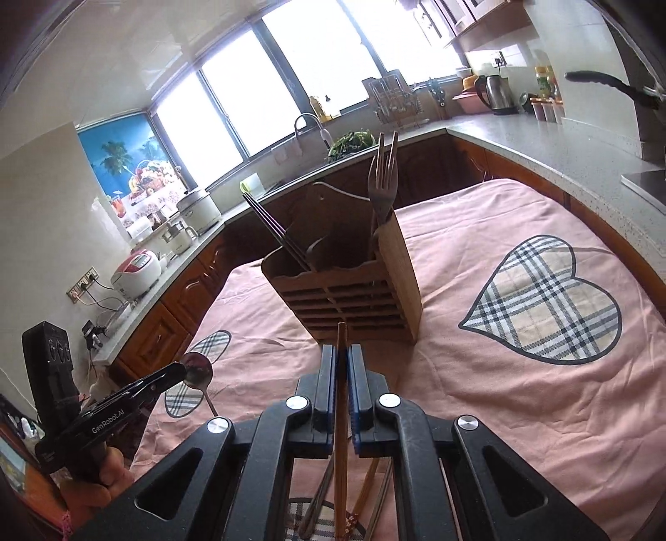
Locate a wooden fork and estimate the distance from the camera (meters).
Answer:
(383, 179), 0.223 meters

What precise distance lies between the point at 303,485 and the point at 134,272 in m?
1.33

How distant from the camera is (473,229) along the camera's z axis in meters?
0.38

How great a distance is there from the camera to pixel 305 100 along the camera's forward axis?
159.3 cm

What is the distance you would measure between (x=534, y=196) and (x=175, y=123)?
2763 mm

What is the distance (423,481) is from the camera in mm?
42

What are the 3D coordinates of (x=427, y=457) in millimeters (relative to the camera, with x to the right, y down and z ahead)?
(22, 42, 49)

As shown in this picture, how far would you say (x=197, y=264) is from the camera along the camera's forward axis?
1.26m

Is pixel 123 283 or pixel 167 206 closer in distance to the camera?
pixel 123 283

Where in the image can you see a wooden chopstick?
(341, 399)

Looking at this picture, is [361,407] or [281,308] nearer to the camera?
[361,407]

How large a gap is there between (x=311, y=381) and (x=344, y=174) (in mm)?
1309

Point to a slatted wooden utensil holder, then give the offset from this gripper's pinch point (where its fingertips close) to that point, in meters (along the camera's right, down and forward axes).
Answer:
(353, 291), offset (0.014, -0.031, 0.124)

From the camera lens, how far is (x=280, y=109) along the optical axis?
66.05 inches

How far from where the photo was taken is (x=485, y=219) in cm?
38.7

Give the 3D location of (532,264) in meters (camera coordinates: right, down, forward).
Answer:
(0.248, -0.026, 0.259)

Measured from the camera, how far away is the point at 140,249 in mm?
1387

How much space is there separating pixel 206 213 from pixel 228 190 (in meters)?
0.51

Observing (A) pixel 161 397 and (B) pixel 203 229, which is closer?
(A) pixel 161 397

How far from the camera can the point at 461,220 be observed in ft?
1.38
